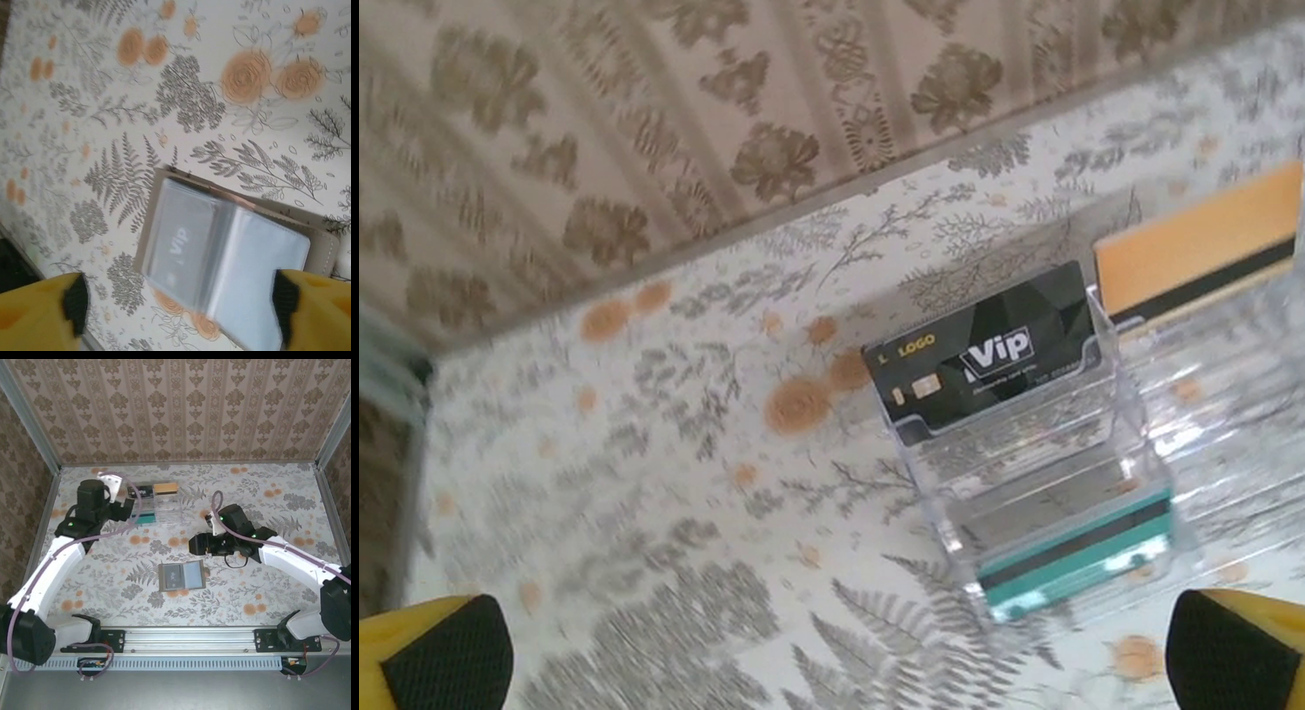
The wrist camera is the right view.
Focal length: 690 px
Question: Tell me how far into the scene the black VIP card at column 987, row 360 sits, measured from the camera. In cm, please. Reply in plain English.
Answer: From the viewpoint of this photo, the black VIP card at column 987, row 360 is 28.8 cm away.

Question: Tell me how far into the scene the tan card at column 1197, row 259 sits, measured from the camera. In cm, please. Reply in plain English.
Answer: The camera is separated from the tan card at column 1197, row 259 by 28.0 cm.

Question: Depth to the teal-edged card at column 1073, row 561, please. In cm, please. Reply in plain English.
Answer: From the viewpoint of this photo, the teal-edged card at column 1073, row 561 is 29.2 cm away.

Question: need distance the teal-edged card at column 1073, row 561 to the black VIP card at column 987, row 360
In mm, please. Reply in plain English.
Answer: The Euclidean distance from the teal-edged card at column 1073, row 561 to the black VIP card at column 987, row 360 measures 94 mm.

